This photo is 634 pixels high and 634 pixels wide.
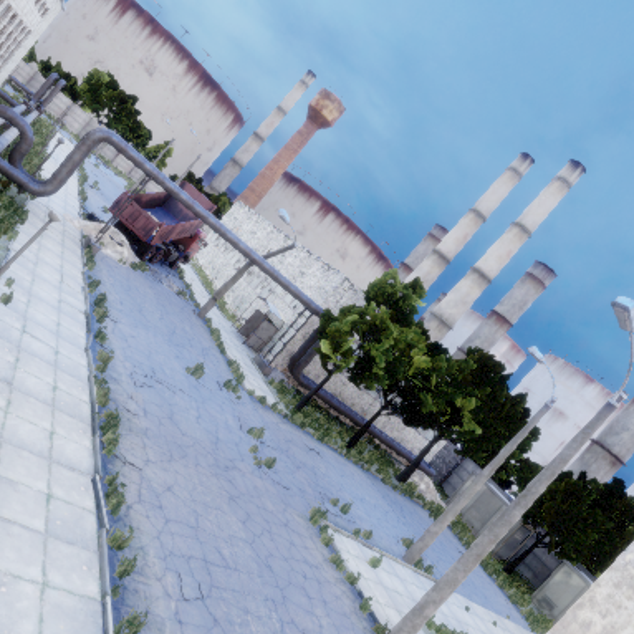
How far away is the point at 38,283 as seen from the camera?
17644mm

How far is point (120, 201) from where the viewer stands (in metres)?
31.9

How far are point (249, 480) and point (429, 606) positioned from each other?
6.38m

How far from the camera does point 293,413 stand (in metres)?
28.6

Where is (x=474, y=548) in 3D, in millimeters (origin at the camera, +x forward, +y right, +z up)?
(13312, 3921, -5798)

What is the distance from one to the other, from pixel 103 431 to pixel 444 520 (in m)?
14.7

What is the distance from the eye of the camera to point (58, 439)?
11000 mm

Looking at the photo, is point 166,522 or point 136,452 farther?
point 136,452

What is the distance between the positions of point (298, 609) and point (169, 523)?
3.78 meters

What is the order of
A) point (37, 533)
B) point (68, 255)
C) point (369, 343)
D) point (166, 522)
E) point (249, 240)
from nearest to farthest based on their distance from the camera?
point (37, 533) < point (166, 522) < point (68, 255) < point (369, 343) < point (249, 240)

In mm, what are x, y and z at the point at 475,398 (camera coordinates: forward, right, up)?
(31021, 9219, -4729)

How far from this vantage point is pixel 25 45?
5155 cm

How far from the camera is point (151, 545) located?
10.4 m

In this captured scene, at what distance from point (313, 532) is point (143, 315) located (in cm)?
1243

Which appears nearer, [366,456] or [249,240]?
[366,456]

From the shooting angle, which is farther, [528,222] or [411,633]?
[528,222]

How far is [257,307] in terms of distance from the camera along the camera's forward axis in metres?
40.3

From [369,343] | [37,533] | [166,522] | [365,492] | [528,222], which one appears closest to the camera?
[37,533]

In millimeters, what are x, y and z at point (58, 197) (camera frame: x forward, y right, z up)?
(31947, -15756, 7253)

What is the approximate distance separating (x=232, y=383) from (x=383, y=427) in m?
19.1

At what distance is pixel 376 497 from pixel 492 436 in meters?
11.1

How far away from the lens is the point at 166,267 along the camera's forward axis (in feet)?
128

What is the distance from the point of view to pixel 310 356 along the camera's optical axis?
33.3 meters
